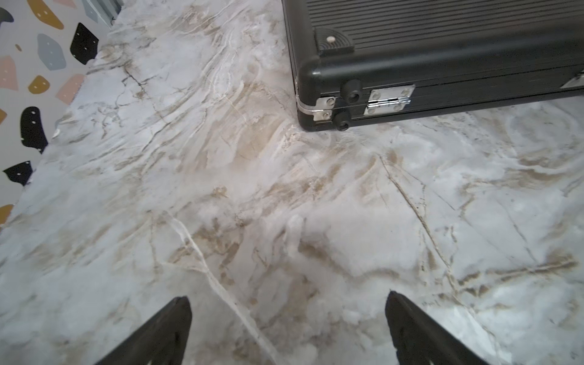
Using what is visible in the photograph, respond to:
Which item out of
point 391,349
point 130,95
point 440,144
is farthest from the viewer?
point 130,95

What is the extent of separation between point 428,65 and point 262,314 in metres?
0.188

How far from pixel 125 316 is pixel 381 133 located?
9.14 inches

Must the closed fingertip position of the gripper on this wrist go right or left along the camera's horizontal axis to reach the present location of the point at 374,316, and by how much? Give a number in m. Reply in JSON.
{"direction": "right", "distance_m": 0.053}

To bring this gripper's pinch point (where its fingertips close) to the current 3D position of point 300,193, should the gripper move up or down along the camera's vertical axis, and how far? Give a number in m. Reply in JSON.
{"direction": "up", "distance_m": 0.045}

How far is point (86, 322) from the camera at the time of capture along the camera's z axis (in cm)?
13.6

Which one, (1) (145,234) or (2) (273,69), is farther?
(2) (273,69)

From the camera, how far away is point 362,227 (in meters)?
0.149

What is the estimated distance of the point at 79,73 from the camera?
238 mm

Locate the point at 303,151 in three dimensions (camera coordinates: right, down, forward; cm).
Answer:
(1.3, -2.9, 17.8)

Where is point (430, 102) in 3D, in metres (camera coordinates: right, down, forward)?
(0.113, -0.064, 0.163)

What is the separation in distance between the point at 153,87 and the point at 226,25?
0.122 meters

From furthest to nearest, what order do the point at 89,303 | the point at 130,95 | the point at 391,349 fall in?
the point at 130,95, the point at 89,303, the point at 391,349

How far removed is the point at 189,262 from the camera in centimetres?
14.7

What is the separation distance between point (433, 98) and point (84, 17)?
1.488 feet

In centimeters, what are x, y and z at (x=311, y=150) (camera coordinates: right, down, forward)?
(2.0, -3.0, 17.8)

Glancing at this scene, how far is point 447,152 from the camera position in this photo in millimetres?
168

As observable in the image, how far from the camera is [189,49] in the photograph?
0.816ft

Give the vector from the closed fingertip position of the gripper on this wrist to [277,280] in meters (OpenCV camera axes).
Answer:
(-0.008, 0.008, 0.043)

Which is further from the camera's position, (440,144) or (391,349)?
(440,144)

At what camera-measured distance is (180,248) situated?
0.152m

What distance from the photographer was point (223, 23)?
0.266 meters

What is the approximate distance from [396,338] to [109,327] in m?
0.172

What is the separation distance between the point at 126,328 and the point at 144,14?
1.194 feet

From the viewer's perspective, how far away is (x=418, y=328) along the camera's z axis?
7.1 cm

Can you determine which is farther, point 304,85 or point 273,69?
point 273,69

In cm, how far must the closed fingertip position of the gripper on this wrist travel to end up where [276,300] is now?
4.3
